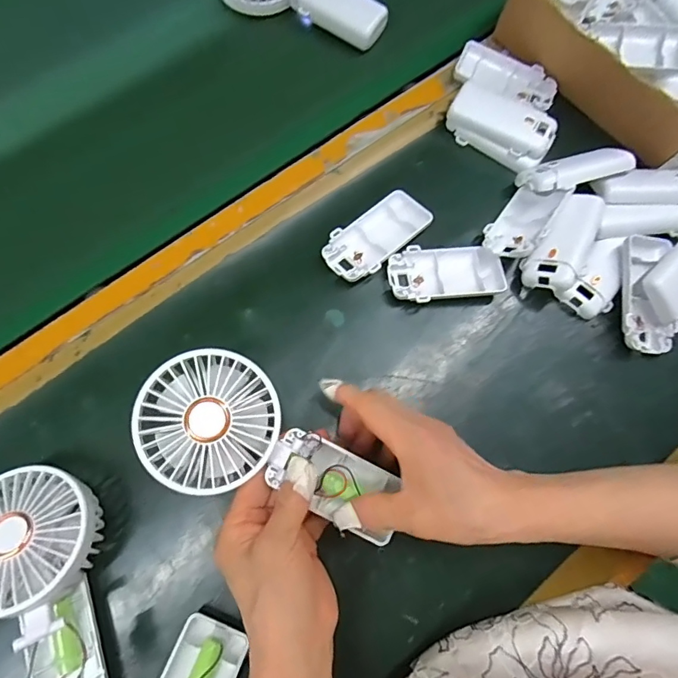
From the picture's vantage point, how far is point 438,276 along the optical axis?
0.386 m

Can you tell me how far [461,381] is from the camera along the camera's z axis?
0.369 metres

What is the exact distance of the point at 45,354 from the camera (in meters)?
0.363

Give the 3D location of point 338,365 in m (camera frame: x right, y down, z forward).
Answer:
(-0.001, 0.021, 0.367)

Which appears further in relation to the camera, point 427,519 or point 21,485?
point 21,485

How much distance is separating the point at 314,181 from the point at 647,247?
0.290 metres

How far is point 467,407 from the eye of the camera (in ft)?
1.196

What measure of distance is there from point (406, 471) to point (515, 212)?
0.256 m

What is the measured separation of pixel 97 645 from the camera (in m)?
0.305

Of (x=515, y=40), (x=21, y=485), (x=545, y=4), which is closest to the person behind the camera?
(x=21, y=485)

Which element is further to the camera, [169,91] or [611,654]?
[169,91]

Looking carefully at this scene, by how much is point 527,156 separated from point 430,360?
20.9 centimetres

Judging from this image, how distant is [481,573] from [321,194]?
33.1 cm

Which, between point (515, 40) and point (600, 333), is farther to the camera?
point (515, 40)

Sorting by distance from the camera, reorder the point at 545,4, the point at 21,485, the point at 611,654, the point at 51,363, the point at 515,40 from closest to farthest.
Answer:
the point at 611,654
the point at 21,485
the point at 51,363
the point at 545,4
the point at 515,40

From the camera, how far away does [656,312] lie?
373mm

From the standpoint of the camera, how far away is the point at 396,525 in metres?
0.275

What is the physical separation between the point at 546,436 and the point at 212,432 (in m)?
0.255

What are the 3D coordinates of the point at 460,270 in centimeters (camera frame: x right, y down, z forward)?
(10.3, -5.8, 38.8)

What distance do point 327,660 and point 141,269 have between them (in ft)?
1.027

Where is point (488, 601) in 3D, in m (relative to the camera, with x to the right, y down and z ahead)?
(0.108, 0.190, 0.331)

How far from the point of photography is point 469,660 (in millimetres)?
275

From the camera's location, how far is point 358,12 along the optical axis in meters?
0.446
